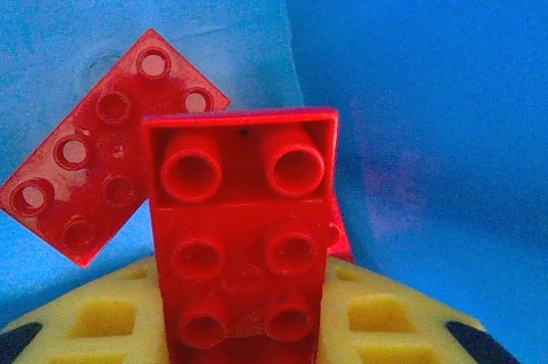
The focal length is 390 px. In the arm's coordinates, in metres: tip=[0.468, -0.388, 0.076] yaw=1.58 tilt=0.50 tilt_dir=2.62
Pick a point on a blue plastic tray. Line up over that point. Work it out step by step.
Blue plastic tray: pixel (408, 47)
Going straight down, the gripper lands at: (239, 282)
Gap right in the picture ≈ 0.037 m
Gap up in the picture ≈ 0.055 m
Picture right, in the arm's axes = (cos(yaw), sin(yaw)) = (cos(1.58), sin(1.58)) = (-0.009, 1.000)
Picture up, in the arm's axes = (-sin(yaw), cos(yaw)) = (-1.000, -0.009)
Move = gap right × picture right + gap up × picture up = 0.037 × (-0.009, 1.000) + 0.055 × (-1.000, -0.009) = (-0.055, 0.037) m
New position = tip + move = (0.468, -0.388) + (-0.055, 0.037) = (0.413, -0.351) m
Distance to move = √((-0.055)² + 0.037²) = 0.066 m
Lined up to begin with (within 0.02 m)? 0.066 ≥ 0.02, so no
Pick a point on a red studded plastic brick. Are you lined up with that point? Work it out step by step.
Red studded plastic brick: pixel (244, 225)
Going straight down, the gripper lands at: (239, 282)
Gap right in the picture ≈ -0.006 m
Gap up in the picture ≈ 0.020 m
Picture right, in the arm's axes = (cos(yaw), sin(yaw)) = (cos(1.58), sin(1.58)) = (-0.009, 1.000)
Picture up, in the arm's axes = (-sin(yaw), cos(yaw)) = (-1.000, -0.009)
Move = gap right × picture right + gap up × picture up = -0.006 × (-0.009, 1.000) + 0.020 × (-1.000, -0.009) = (-0.020, -0.006) m
New position = tip + move = (0.468, -0.388) + (-0.020, -0.006) = (0.448, -0.394) m
Distance to move = √((-0.020)² + (-0.006)²) = 0.021 m
Lined up (within 0.02 m)? 0.021 ≥ 0.02, so no
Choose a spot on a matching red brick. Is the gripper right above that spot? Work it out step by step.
Matching red brick: pixel (110, 159)
Going straight down, the gripper lands at: (239, 282)
Gap right in the picture ≈ -0.030 m
Gap up in the picture ≈ 0.029 m
Picture right, in the arm's axes = (cos(yaw), sin(yaw)) = (cos(1.58), sin(1.58)) = (-0.009, 1.000)
Picture up, in the arm's axes = (-sin(yaw), cos(yaw)) = (-1.000, -0.009)
Move = gap right × picture right + gap up × picture up = -0.030 × (-0.009, 1.000) + 0.029 × (-1.000, -0.009) = (-0.029, -0.030) m
New position = tip + move = (0.468, -0.388) + (-0.029, -0.030) = (0.439, -0.418) m
Distance to move = √((-0.029)² + (-0.030)²) = 0.042 m
Lined up (within 0.02 m)? 0.042 ≥ 0.02, so no
